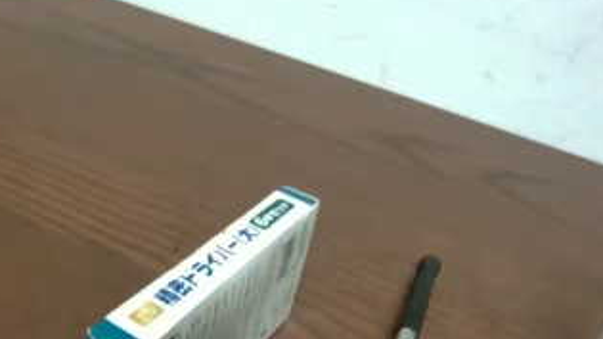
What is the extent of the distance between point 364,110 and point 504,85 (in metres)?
0.130

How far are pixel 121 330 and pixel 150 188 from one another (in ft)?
0.682

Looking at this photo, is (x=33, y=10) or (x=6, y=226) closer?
(x=6, y=226)

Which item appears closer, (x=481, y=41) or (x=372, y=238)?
(x=372, y=238)

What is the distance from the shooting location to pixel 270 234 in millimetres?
265

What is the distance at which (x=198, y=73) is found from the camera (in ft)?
1.824

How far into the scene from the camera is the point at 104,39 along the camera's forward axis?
568 mm

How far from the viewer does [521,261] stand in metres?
0.443

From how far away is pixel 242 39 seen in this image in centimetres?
64.3

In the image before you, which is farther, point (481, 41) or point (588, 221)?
point (481, 41)

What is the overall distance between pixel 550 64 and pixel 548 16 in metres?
0.042

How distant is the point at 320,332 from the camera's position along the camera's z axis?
0.335 m

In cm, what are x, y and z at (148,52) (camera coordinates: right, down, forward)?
(-14.1, -10.6, 56.5)

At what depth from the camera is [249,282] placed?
0.258 meters

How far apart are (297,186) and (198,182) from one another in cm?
7.2

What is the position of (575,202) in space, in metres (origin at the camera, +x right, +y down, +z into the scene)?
(0.218, 0.028, 0.535)

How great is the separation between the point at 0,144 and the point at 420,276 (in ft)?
0.931

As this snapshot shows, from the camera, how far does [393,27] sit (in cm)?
60.0

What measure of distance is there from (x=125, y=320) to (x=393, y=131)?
1.277ft

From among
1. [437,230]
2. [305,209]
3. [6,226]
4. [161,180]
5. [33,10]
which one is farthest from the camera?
[33,10]

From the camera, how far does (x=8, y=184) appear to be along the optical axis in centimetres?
36.4

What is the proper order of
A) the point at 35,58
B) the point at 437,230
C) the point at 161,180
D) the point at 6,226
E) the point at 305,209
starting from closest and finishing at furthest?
the point at 305,209
the point at 6,226
the point at 161,180
the point at 437,230
the point at 35,58

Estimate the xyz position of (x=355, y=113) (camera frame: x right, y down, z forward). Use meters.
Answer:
(0.045, -0.048, 0.568)
